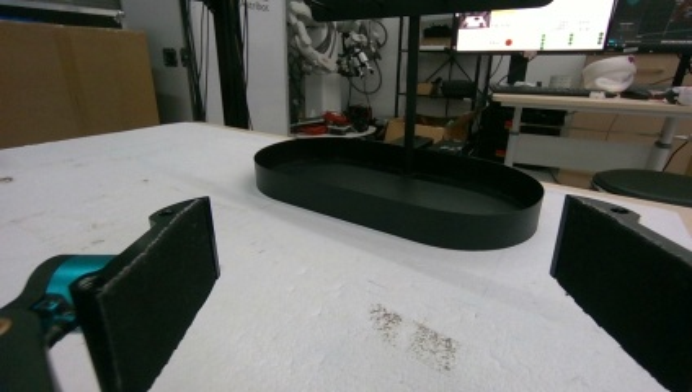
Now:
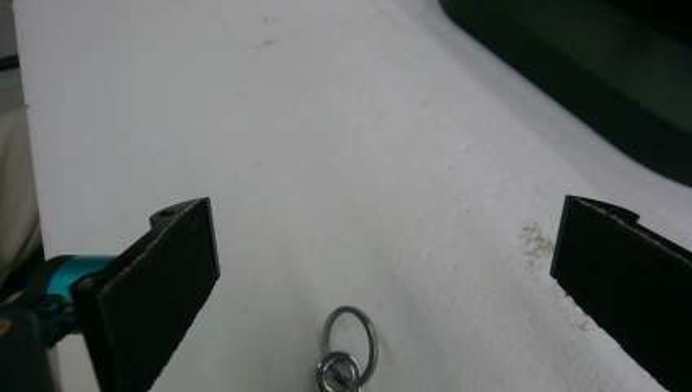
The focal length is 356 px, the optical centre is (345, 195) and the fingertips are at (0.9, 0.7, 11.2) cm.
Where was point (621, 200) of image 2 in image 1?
[438, 271]
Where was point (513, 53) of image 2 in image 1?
[321, 203]
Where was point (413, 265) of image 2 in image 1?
[278, 376]
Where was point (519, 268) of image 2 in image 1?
[378, 342]
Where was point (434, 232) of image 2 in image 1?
[293, 341]
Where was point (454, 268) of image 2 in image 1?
[320, 364]
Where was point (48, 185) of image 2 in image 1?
out of view
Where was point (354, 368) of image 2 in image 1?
out of view
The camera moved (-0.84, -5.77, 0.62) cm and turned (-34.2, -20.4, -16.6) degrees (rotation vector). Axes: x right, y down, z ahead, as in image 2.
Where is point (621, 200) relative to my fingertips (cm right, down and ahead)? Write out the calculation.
Same point in image 1: (438, 271)
Lens distortion: small
Without the rotation = (438, 271) rotated by (34.2, 20.4, 16.6) degrees = (604, 97)
Disparity in y = 97 - 200 = -103 px
Pixels from centre = 97 - 195 = -98 px
Depth = (focal length * move down - pixels from centre * move ahead) / disparity = (356 * (-5.77) - (-98) * 0.62) / (-103) = (-2054.12 - (-60.76)) / (-103) = -1993.36 / (-103) = 19.4 cm
Right of the camera ~ 15.2 cm
Down from the camera ~ 0.2 cm
Offset = (right, down, depth) - fingertips = (15.2, 0.2, 19.4) - (0.9, 0.7, 11.2) = (14.3, -0.5, 8.2) cm
Would the fingertips close on that exact spot? no
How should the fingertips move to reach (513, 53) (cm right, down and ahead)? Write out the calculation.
Same point in image 1: (321, 203)
Lens distortion: small
Without the rotation = (321, 203) rotated by (34.2, 20.4, 16.6) degrees = (497, -28)
Disparity in y = -28 - 53 = -81 px
Pixels from centre = -28 - 195 = -223 px
Depth = (focal length * move down - pixels from centre * move ahead) / disparity = (356 * (-5.77) - (-223) * 0.62) / (-81) = (-2054.12 - (-138.26)) / (-81) = -1915.86 / (-81) = 23.7 cm
Right of the camera = (x - centre x) * depth / focal length = (513 - 345) * 23.7 / 356 = 11.2 cm
Down from the camera = (y - centre y) * depth / focal length = (53 - 195) * 23.7 / 356 = -9.5 cm
Offset = (right, down, depth) - fingertips = (11.2, -9.5, 23.7) - (0.9, 0.7, 11.2) = (10.3, -10.2, 12.5) cm
Would the fingertips close on that exact spot? no
